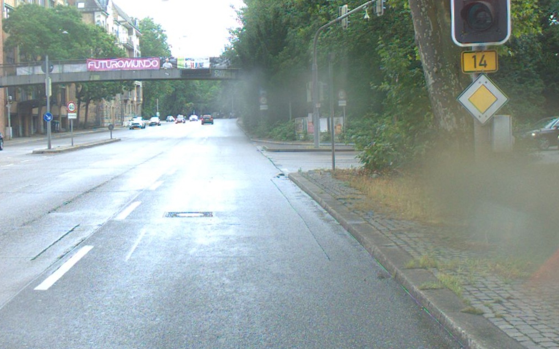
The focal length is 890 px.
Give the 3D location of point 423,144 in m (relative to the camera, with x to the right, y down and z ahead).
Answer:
(3.36, -0.66, 20.95)

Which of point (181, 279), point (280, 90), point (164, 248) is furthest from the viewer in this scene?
point (280, 90)

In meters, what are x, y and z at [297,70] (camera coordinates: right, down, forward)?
(1.26, -6.73, 60.33)

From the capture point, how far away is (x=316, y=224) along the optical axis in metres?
12.9

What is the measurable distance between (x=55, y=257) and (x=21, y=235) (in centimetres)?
212

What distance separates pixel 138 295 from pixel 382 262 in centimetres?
299

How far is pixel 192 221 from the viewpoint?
521 inches

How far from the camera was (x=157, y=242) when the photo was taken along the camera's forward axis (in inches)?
434

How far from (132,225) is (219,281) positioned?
15.9 ft

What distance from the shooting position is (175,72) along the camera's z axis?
73932mm

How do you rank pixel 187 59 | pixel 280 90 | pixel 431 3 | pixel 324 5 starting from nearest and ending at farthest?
pixel 431 3, pixel 280 90, pixel 324 5, pixel 187 59

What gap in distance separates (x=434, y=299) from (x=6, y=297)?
11.8ft

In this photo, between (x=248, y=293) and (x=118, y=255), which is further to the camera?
(x=118, y=255)

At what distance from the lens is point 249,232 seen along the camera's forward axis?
12.3 meters

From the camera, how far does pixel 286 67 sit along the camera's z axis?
198ft

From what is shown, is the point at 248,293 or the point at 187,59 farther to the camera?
the point at 187,59

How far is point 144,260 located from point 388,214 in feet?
14.5

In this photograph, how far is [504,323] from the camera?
651 centimetres

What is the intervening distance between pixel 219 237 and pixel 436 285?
14.3 ft

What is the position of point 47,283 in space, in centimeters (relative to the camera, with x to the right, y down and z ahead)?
(-221, 99, 844)

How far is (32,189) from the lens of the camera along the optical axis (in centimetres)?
2005

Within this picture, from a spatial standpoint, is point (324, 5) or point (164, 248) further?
point (324, 5)

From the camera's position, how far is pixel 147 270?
30.0 ft
